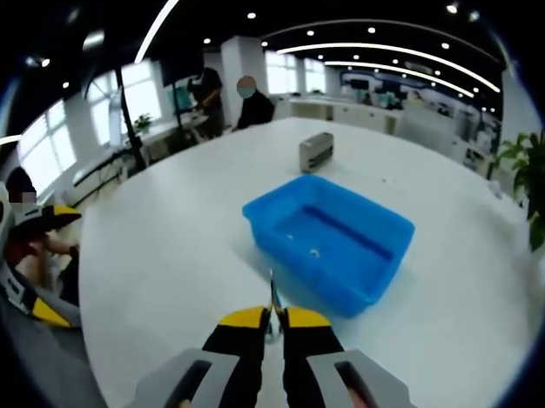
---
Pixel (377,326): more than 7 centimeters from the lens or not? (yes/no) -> Yes.
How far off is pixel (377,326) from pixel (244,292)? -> 14.5 centimeters.
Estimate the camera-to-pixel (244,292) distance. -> 18.0 centimeters.
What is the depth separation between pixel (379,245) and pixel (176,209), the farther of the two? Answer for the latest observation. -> 11.4 centimeters.
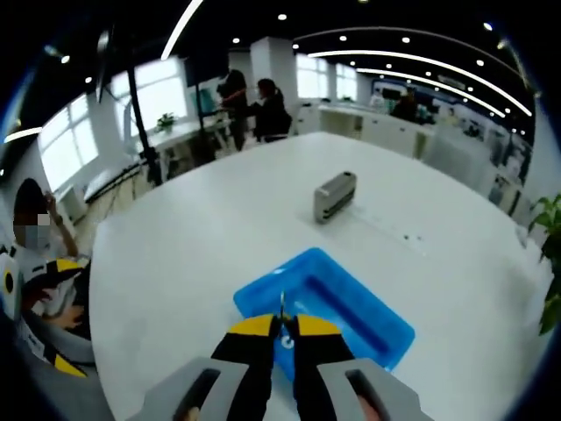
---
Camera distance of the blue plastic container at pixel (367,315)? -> 18.4 centimeters.
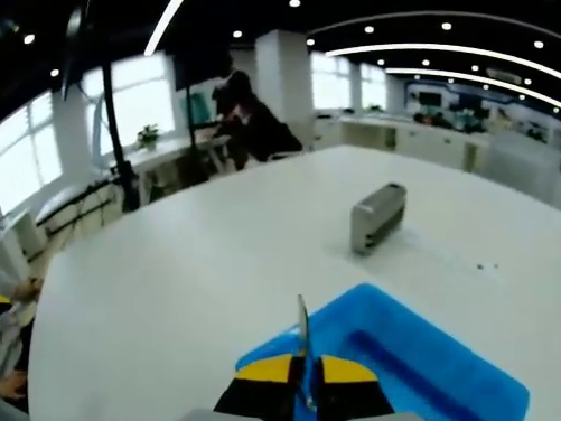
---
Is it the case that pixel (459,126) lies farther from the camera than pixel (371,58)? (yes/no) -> No.
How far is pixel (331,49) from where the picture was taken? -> 409.3 centimeters.
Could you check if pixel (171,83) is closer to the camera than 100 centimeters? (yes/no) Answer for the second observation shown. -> No.
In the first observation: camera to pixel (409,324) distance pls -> 12.0 centimeters.
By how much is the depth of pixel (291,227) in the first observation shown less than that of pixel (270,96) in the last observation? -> 318.8 centimeters.
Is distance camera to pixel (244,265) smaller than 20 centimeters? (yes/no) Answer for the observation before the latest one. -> No.
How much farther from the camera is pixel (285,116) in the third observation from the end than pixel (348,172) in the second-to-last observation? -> 244.1 centimeters.
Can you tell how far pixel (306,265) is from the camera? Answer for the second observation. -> 23.6 centimeters.
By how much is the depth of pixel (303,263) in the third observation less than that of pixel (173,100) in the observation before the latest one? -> 235.2 centimeters.
